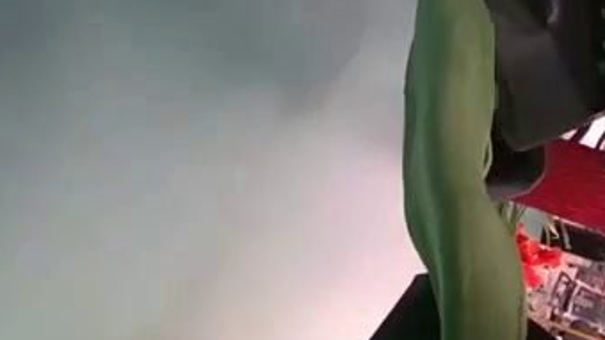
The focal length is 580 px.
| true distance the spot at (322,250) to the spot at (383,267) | 8.1 centimeters. |
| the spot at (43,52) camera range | 13.3 centimeters. |
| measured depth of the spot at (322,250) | 26.4 centimeters. |
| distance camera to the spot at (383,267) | 33.3 centimeters. |
